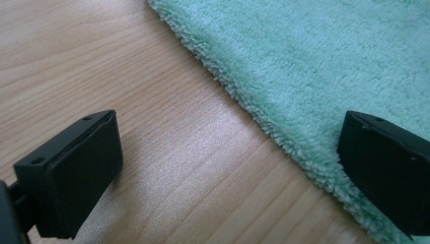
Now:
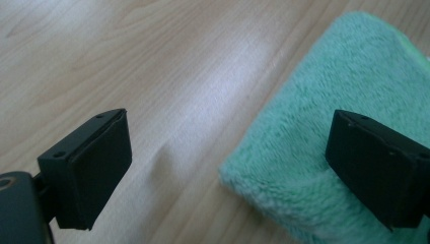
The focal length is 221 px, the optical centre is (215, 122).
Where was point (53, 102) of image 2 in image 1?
[103, 24]
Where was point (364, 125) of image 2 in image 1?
on the gripper
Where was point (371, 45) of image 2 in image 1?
out of view
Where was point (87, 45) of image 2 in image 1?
out of view
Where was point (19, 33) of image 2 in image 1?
out of view
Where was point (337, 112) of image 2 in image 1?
on the gripper
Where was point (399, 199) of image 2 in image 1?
on the gripper
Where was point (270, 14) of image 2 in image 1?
out of view
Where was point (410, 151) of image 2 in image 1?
on the gripper
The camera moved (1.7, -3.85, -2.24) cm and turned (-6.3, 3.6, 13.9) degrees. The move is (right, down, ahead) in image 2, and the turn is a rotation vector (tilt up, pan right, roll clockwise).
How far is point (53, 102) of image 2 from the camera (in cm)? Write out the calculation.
Match in image 1: (103, 24)
Lens distortion: small
Without the rotation = (103, 24) rotated by (6.3, -3.6, -13.9) degrees = (53, 24)
Parallax in y = 24 - 102 = -78 px
Pixels from centre = 24 - 122 = -98 px
Depth = (focal length * move down - pixels from centre * move ahead) / parallax = (221 * (-3.85) - (-98) * (-2.24)) / (-78) = (-850.85 - 219.52) / (-78) = -1070.37 / (-78) = 13.7 cm
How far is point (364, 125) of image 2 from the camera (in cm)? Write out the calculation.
Match in image 1: it moves with the camera, so can't triangulate
Estimated depth ~ 7.7 cm
